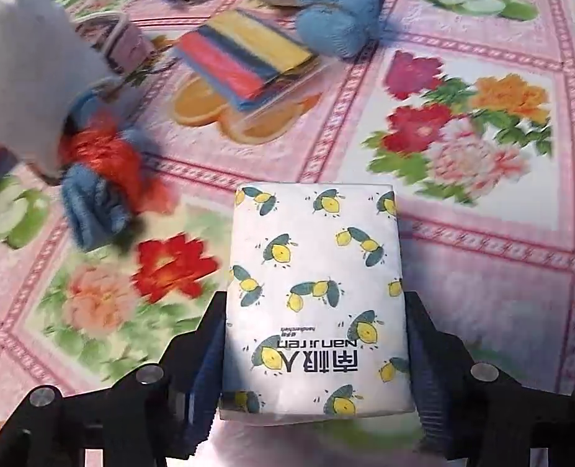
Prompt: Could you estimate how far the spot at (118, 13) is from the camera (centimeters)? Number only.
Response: 22

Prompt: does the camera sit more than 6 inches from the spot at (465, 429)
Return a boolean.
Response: False

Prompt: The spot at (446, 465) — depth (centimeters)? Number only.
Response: 10

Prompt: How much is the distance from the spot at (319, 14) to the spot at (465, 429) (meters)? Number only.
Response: 0.20

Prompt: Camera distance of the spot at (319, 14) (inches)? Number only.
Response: 7

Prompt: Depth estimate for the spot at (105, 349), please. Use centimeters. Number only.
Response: 15

